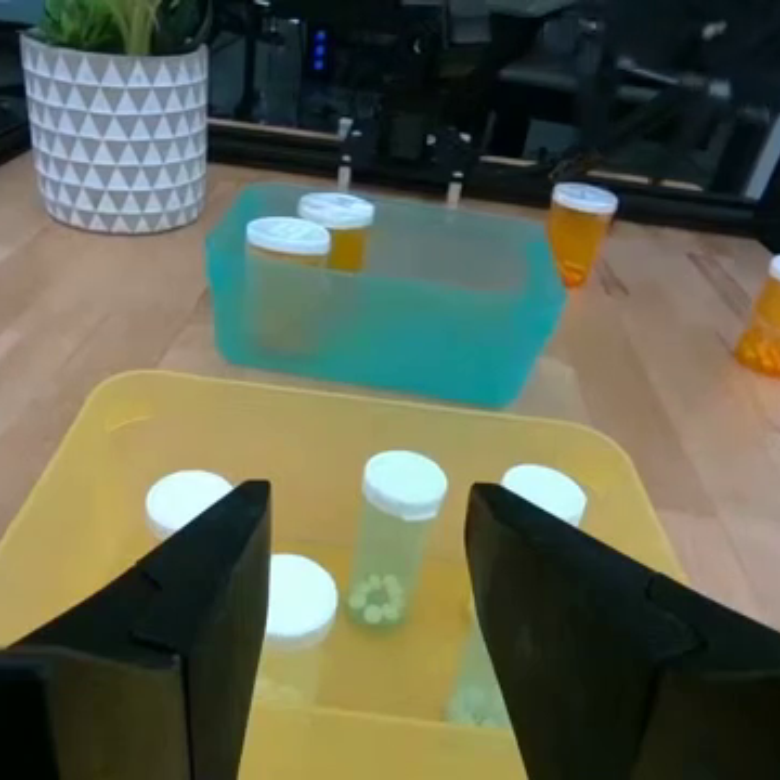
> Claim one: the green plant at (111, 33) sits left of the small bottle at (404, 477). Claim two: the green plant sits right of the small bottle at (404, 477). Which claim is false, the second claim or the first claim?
the second claim
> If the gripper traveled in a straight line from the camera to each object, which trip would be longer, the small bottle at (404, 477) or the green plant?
the green plant
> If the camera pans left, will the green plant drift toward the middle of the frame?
yes
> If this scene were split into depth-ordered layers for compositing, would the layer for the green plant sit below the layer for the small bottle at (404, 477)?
yes
